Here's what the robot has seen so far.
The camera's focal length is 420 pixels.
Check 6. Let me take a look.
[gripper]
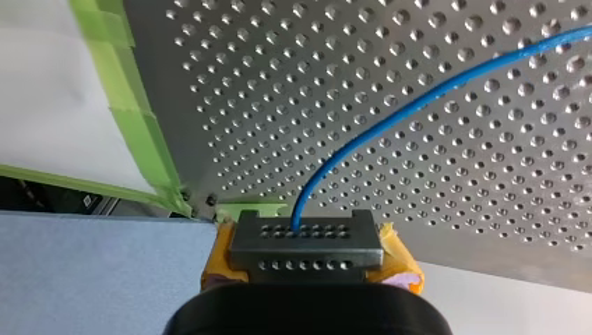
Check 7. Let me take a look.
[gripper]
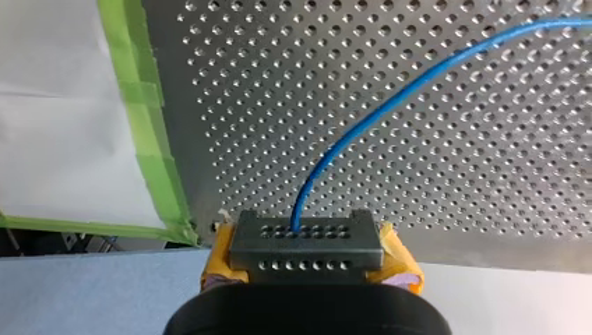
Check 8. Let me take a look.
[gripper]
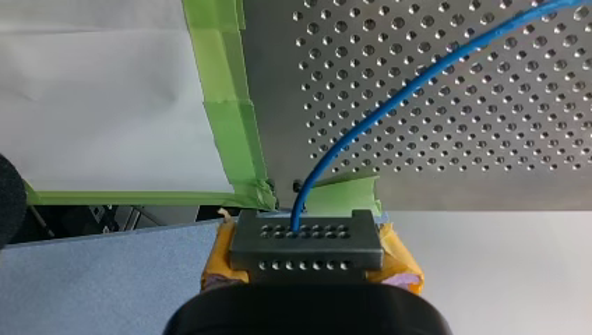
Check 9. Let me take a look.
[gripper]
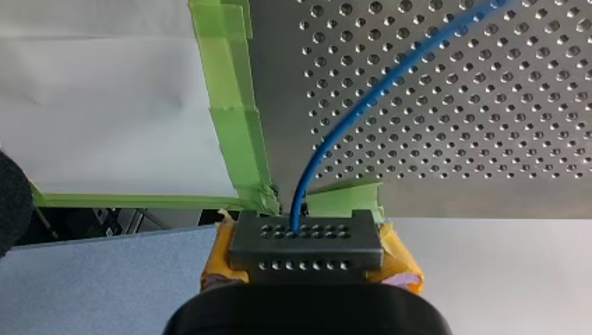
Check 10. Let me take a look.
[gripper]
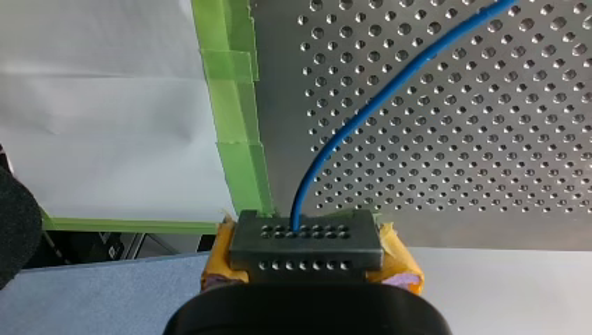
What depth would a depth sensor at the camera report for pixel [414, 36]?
11.7 inches
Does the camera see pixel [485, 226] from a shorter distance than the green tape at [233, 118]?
No
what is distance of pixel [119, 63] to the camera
13.6 inches
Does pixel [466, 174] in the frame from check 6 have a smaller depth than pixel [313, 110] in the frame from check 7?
Yes
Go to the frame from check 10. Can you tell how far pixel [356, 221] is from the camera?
4.8 inches
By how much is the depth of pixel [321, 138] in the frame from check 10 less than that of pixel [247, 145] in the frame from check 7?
2.6 inches
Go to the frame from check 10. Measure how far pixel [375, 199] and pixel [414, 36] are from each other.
6.9 inches
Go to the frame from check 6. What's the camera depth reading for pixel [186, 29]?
11.5 inches
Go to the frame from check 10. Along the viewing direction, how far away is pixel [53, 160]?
17.6 inches
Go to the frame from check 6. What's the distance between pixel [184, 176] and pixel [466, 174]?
10.4 inches
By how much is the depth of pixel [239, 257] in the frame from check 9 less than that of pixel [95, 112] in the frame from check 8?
11.1 inches
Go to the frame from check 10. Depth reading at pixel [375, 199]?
16.7 inches
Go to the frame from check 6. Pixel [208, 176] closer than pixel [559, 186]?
No
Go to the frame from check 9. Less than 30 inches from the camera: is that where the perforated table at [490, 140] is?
Yes
